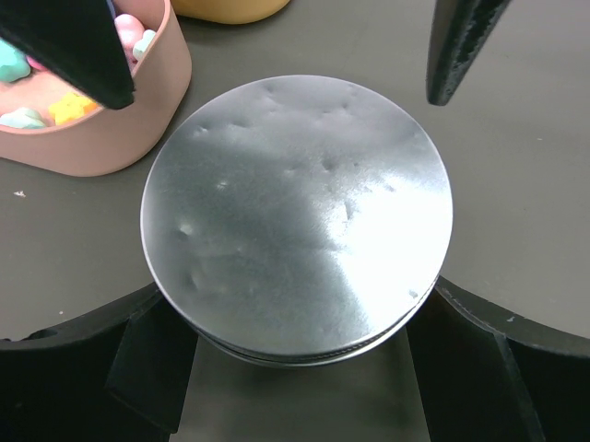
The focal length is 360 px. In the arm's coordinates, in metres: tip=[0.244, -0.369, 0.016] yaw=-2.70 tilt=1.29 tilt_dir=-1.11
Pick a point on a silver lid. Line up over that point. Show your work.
Silver lid: pixel (297, 216)
Spot straight below the gripper: (302, 267)
Error right in the image ≈ 0.004 m
Error up in the image ≈ -0.006 m, ignoring height (the point only appears above the landing spot because of the viewpoint)
Image right, in the arm's axes = (cos(yaw), sin(yaw)) = (cos(-2.70), sin(-2.70)) = (-0.904, -0.427)
Image up, in the arm's axes = (-sin(yaw), cos(yaw)) = (0.427, -0.904)
Move = error right × image right + error up × image up = 0.004 × (-0.904, -0.427) + (-0.006) × (0.427, -0.904) = (-0.006, 0.004) m
Target = tip + move = (0.244, -0.369) + (-0.006, 0.004) = (0.238, -0.365) m
Distance to move = √((-0.006)² + 0.004²) = 0.007 m
Lined up before the move (within 0.02 m)? 0.007 < 0.02, so yes
